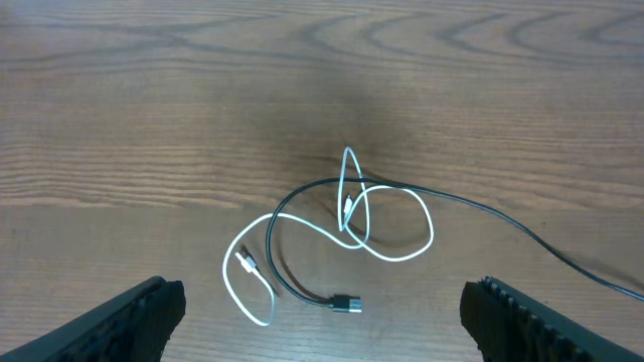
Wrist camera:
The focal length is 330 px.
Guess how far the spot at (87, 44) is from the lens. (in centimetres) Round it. 47
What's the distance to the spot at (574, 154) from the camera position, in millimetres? 394
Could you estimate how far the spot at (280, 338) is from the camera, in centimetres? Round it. 34
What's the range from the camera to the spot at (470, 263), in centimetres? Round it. 36
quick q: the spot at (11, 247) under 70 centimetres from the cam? yes
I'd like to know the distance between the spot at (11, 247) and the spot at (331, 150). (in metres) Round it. 0.40
